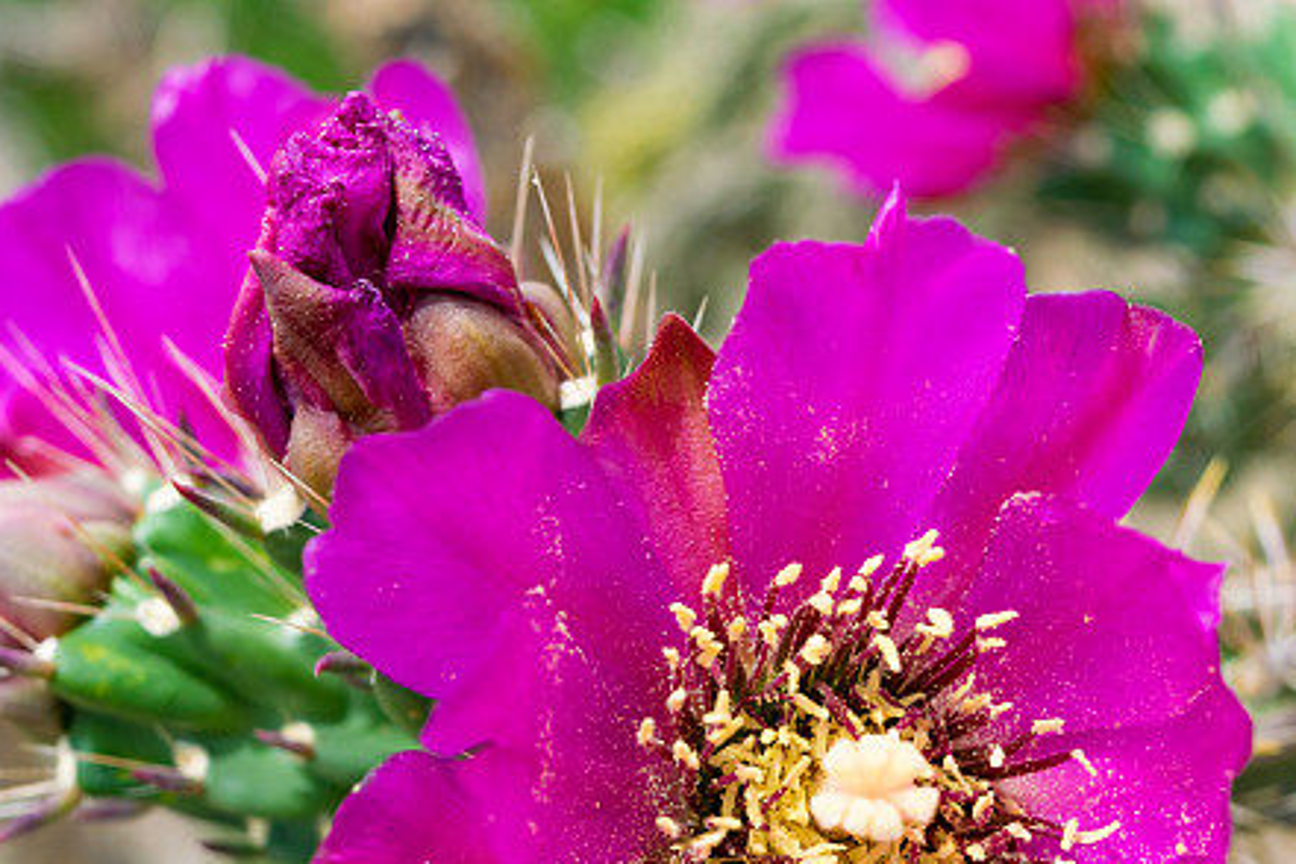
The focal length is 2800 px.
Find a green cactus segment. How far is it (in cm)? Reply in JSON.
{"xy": [221, 686], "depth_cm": 19.8}
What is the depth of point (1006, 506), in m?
0.176
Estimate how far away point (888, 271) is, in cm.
17.3
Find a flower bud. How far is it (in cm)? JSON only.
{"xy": [374, 295], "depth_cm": 17.4}
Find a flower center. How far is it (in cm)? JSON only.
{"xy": [844, 789], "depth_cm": 17.3}
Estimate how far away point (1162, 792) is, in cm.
17.6
